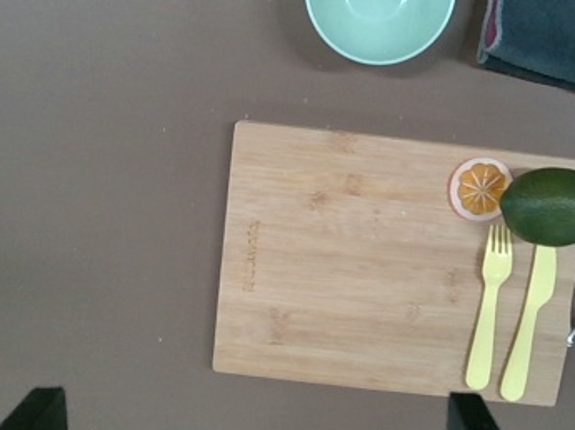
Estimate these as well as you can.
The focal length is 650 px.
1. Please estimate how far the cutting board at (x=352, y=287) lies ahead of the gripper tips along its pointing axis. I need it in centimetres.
42.0 cm
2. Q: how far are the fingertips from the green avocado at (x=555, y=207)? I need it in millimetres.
413 mm
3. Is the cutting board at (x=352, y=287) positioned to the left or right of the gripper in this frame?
Right
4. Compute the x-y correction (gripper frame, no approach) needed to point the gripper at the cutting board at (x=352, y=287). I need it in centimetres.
Right: 5.8 cm, down: 9.5 cm
